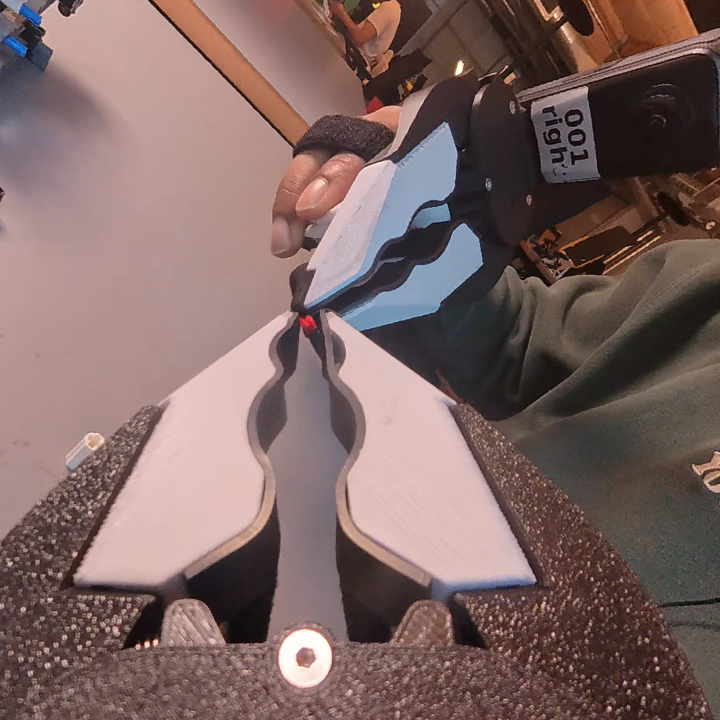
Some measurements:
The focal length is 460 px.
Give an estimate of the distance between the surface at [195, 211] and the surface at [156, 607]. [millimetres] 316 millimetres.
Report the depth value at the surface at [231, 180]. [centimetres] 40.3 centimetres.
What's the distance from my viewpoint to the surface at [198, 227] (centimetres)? 31.6 centimetres.
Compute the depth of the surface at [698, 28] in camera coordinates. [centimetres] 364.4 centimetres.
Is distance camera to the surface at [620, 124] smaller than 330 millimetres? Yes.
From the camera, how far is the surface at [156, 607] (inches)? 2.3 inches.
